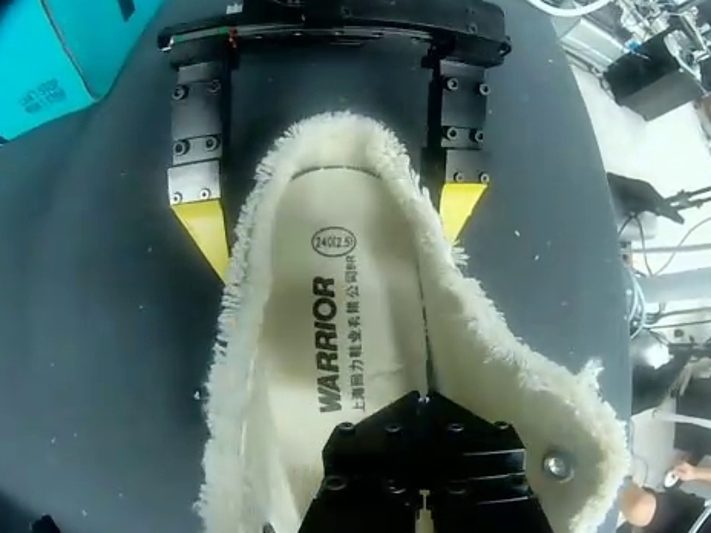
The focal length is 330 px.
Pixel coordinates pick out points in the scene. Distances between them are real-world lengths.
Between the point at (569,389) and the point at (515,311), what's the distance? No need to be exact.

11 cm

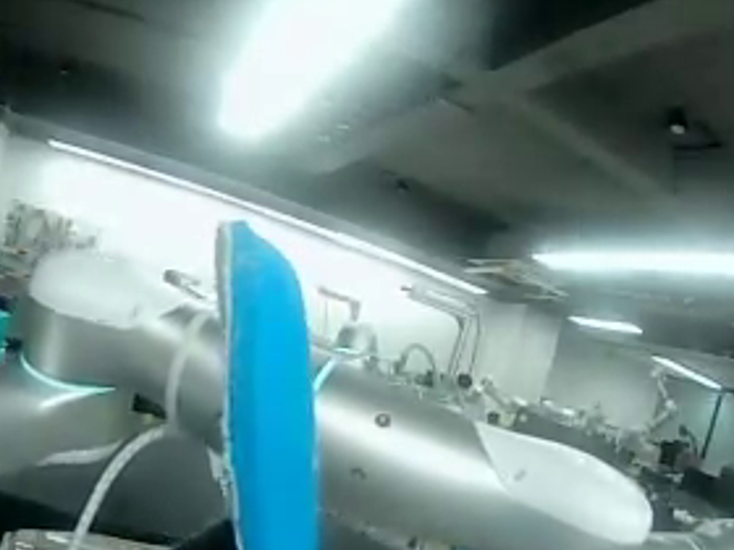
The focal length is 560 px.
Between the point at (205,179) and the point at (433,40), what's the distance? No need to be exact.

222 cm

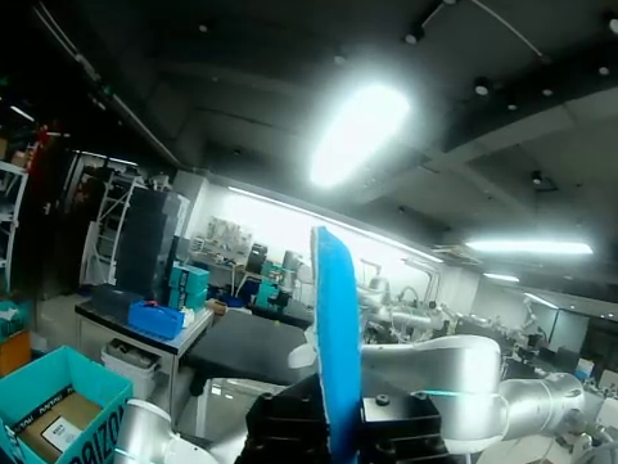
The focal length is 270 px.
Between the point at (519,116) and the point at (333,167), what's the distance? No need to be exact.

169 cm

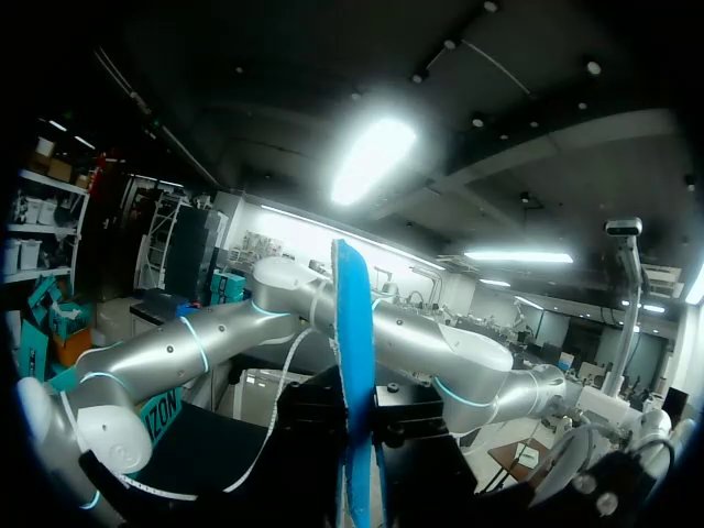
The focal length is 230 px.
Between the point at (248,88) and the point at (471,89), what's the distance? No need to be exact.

182 cm

